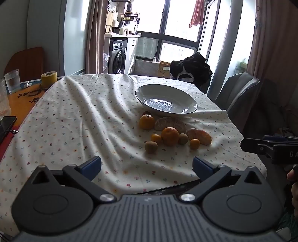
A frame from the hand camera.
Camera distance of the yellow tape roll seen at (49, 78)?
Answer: 47 cm
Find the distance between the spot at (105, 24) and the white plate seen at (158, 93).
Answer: 118 cm
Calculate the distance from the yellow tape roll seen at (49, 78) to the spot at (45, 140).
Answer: 37 cm
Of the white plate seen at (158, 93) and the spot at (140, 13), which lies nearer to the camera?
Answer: the white plate seen at (158, 93)
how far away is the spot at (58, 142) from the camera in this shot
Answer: 27 cm
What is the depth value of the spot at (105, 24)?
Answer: 110 cm
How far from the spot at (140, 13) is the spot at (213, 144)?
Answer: 316 cm
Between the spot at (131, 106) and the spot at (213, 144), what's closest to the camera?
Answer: the spot at (213, 144)
